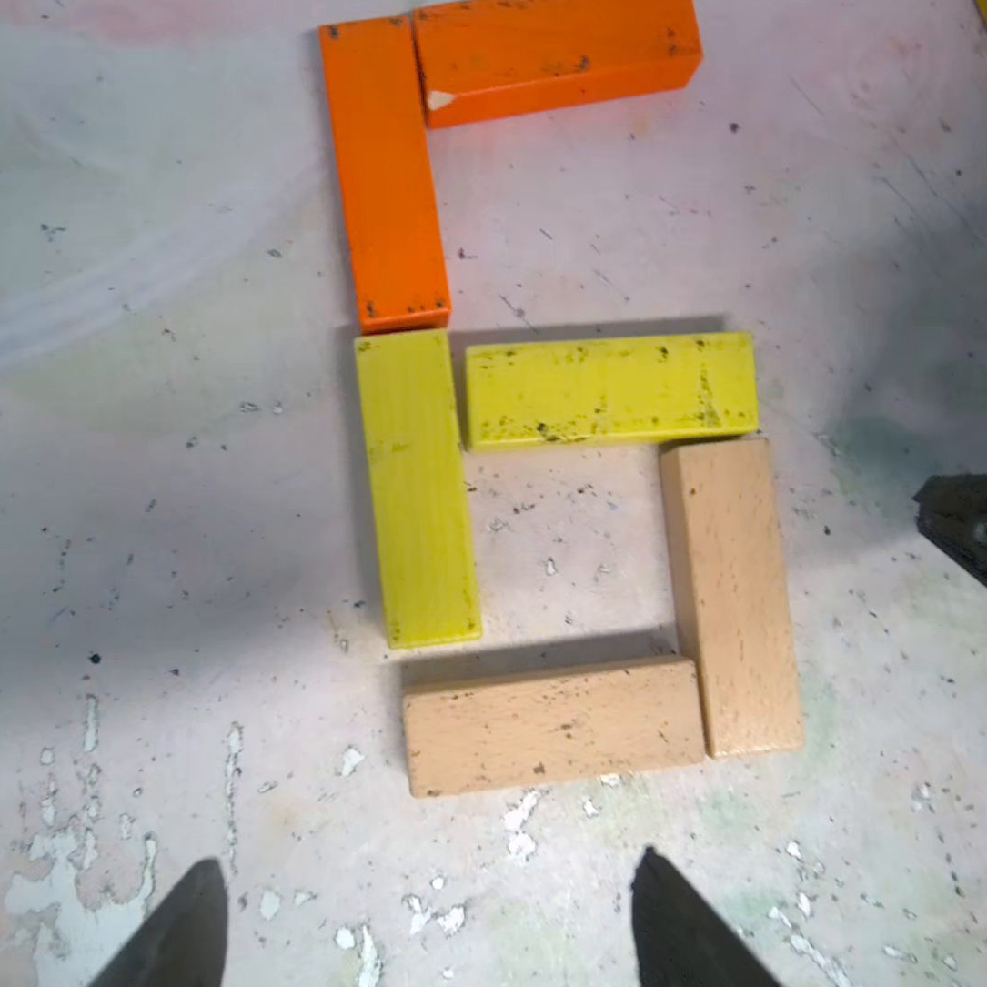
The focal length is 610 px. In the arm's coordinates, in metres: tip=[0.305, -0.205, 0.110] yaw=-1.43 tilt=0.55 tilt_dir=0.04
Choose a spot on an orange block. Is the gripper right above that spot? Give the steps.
Orange block: pixel (523, 53)
Where the gripper would land: (412, 723)
Offset right in the image: about 0.034 m
Offset up in the image: about 0.192 m
Image right, in the arm's axes = (cos(yaw), sin(yaw)) = (cos(-1.43), sin(-1.43)) = (0.140, -0.990)
Image up, in the arm's axes = (-sin(yaw), cos(yaw)) = (0.990, 0.140)
Move = offset right * image right + offset up * image up = 0.034 * (0.140, -0.990) + 0.192 * (0.990, 0.140) = (0.195, -0.007) m
Goal = tip + move = (0.305, -0.205) + (0.195, -0.007) = (0.500, -0.212) m
Distance to move = sqrt(0.195^2 + (-0.007)^2) = 0.195 m
Lined up (within 0.02 m)? 0.195 >= 0.02, so no
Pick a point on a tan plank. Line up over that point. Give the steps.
Tan plank: pixel (717, 480)
Where the gripper would land: (412, 723)
Offset right in the image: about 0.092 m
Offset up in the image: about 0.067 m
Image right, in the arm's axes = (cos(yaw), sin(yaw)) = (cos(-1.43), sin(-1.43)) = (0.140, -0.990)
Image up, in the arm's axes = (-sin(yaw), cos(yaw)) = (0.990, 0.140)
Move = offset right * image right + offset up * image up = 0.092 * (0.140, -0.990) + 0.067 * (0.990, 0.140) = (0.079, -0.082) m
Goal = tip + move = (0.305, -0.205) + (0.079, -0.082) = (0.384, -0.287) m
Distance to move = sqrt(0.079^2 + (-0.082)^2) = 0.114 m
Lined up to begin with (within 0.02 m)? 0.114 >= 0.02, so no
